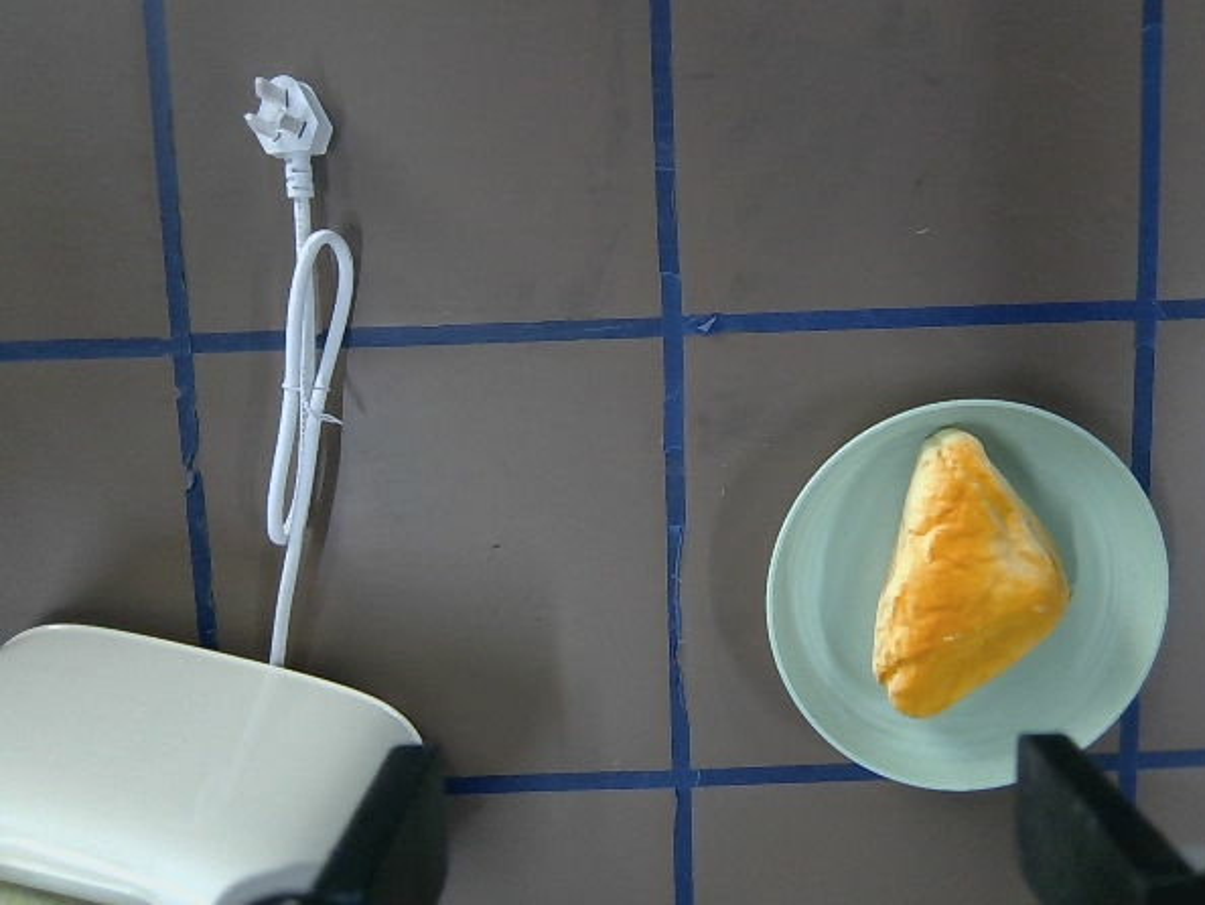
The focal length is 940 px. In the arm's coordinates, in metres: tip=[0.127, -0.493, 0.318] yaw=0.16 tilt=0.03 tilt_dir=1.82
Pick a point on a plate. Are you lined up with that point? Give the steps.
Plate: pixel (1080, 680)
Where the gripper would land: (681, 490)
Gap right in the picture ≈ 0.203 m
Gap up in the picture ≈ -0.101 m
Picture right, in the arm's axes = (cos(yaw), sin(yaw)) = (cos(0.16), sin(0.16)) = (0.987, 0.159)
Picture up, in the arm's axes = (-sin(yaw), cos(yaw)) = (-0.159, 0.987)
Move = gap right × picture right + gap up × picture up = 0.203 × (0.987, 0.159) + (-0.101) × (-0.159, 0.987) = (0.216, -0.067) m
Goal = tip + move = (0.127, -0.493) + (0.216, -0.067) = (0.343, -0.560) m
Length of the move = √(0.216² + (-0.067)²) = 0.226 m
Lined up (within 0.02 m)? 0.226 ≥ 0.02, so no
